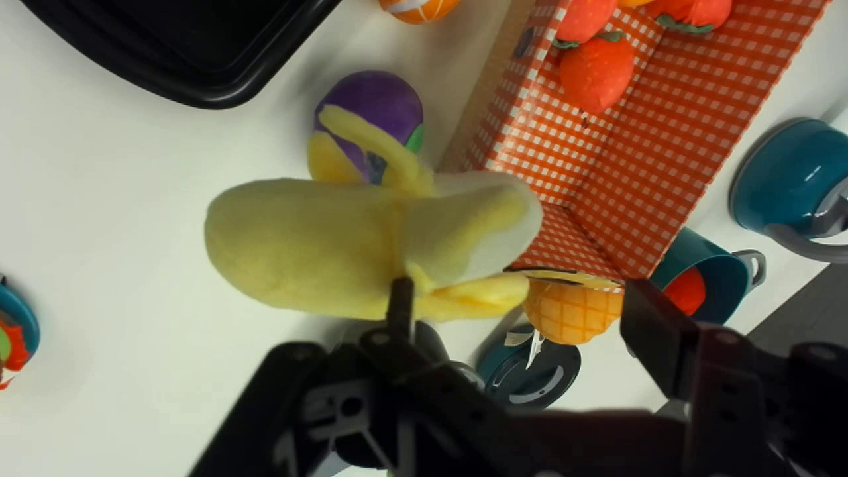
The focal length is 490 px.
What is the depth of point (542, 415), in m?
0.096
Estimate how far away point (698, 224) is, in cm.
52.4
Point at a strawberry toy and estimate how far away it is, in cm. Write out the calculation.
Pixel: (596, 67)
Endpoints: (584, 44), (612, 104)
Size in the image = √((612 - 584)² + (104 - 44)²) = 66 px
Physical size ≈ 4.5 cm
Distance from the camera = focal length × physical size / size in the image = 490 × 4.5 / 66 = 33.4 cm
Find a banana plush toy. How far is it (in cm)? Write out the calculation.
Pixel: (313, 240)
Endpoints: (342, 316), (407, 150)
Size in the image = √((407 - 342)² + (316 - 150)²) = 178 px
Physical size ≈ 6.3 cm
Distance from the camera = focal length × physical size / size in the image = 490 × 6.3 / 178 = 17.3 cm
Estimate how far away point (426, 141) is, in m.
0.372
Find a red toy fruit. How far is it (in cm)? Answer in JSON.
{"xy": [587, 20], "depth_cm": 30.4}
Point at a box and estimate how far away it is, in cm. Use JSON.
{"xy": [619, 167], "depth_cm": 40.4}
